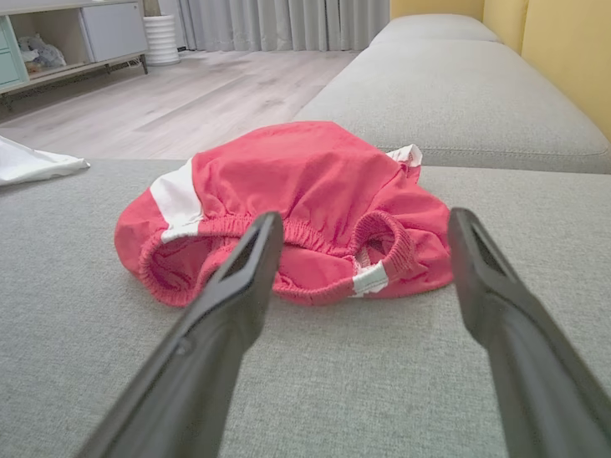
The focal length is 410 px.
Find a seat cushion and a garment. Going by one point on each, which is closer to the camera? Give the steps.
Seat cushion: at (449, 95), depth ≈ 75.7 cm
Garment: at (301, 170), depth ≈ 28.2 cm
Compare the depths: 28.2 < 75.7
Closer to the camera: garment
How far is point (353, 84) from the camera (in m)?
0.887
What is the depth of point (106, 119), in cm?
198.7
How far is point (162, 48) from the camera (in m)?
3.132
